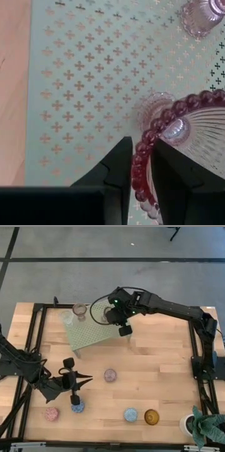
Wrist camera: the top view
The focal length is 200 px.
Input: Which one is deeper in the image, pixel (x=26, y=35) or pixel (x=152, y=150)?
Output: pixel (x=26, y=35)
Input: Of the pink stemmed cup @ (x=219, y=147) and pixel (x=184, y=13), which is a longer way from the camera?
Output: pixel (x=184, y=13)
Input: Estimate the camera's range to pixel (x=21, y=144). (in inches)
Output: roughly 10.3 in
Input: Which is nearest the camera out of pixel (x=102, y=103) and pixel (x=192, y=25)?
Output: pixel (x=102, y=103)
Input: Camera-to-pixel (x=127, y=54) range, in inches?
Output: roughly 6.7 in
